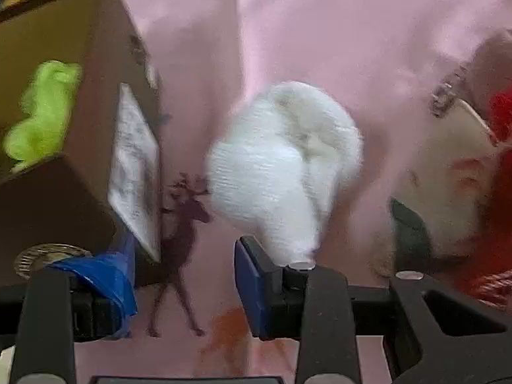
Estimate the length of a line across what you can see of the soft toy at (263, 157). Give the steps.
Real span ≈ 6.7 cm
Opposite edges: (221, 135), (336, 197)
Span in the image = √((336 - 221)² + (197 - 135)²) = 131 px
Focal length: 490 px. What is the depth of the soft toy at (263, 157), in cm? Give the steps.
Distance from the camera = focal length × real span / span in the image = 490 × 6.7 / 131 = 25.1 cm
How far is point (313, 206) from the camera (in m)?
0.230
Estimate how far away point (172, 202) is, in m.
0.311
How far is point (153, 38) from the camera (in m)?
0.462
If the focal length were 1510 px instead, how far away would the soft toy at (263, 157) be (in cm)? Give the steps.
Distance from the camera = focal length × real span / span in the image = 1510 × 6.7 / 131 = 77.2 cm
